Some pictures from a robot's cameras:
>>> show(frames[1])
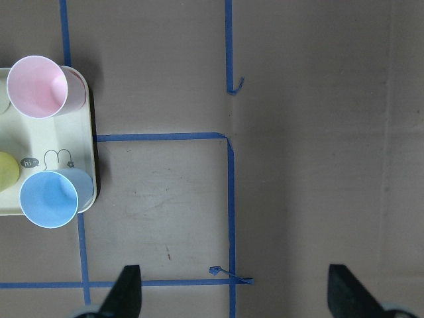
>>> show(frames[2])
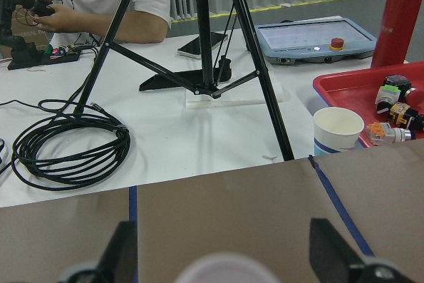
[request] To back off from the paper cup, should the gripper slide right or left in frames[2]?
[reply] left
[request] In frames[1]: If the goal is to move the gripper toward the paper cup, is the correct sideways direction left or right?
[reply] left
